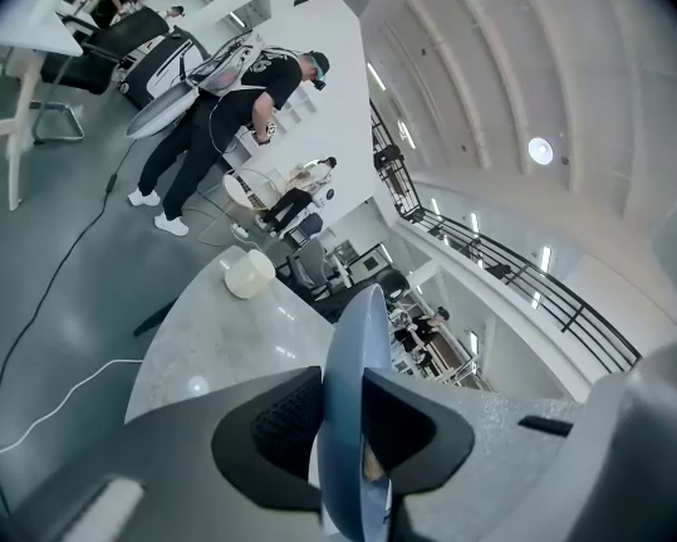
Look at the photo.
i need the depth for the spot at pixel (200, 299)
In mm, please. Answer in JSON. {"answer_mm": 310}
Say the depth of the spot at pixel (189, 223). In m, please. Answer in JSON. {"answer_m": 1.405}
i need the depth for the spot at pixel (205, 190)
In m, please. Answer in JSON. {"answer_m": 1.915}
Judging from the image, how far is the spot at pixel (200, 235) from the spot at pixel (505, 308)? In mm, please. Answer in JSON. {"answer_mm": 4290}
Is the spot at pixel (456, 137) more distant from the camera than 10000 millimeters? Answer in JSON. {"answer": false}
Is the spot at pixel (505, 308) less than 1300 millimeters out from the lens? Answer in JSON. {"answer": false}
